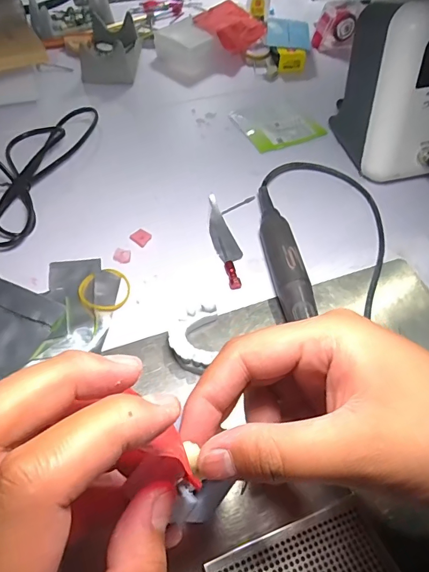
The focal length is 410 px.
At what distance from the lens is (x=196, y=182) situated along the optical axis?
0.416m

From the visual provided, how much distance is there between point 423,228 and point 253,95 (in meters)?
0.272

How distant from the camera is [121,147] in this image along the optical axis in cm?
44.5

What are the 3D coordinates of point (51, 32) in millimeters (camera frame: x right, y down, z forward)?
(-225, -349, 569)

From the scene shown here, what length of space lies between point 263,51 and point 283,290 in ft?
1.320

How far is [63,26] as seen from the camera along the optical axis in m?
0.577

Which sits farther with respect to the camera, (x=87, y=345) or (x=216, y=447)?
(x=87, y=345)

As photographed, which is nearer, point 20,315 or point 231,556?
point 231,556

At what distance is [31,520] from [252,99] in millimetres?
519

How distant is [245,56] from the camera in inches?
22.36

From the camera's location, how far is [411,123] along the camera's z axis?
0.378 m

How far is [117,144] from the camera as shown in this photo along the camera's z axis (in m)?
0.446

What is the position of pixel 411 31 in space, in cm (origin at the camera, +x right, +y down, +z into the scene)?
(15.9, -20.5, 33.3)

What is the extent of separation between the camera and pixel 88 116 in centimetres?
46.4

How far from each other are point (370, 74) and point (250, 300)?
0.234m

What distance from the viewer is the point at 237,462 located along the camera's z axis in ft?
0.540

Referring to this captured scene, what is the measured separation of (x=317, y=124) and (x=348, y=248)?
0.183 m

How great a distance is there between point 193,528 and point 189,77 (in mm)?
501

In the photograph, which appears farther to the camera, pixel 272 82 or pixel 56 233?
pixel 272 82

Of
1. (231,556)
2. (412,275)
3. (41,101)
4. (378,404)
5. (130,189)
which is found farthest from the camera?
(41,101)

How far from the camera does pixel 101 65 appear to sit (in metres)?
0.506

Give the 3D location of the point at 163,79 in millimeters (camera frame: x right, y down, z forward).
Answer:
(-66, -267, 532)

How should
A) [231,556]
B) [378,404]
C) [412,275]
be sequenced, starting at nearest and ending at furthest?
[378,404]
[231,556]
[412,275]
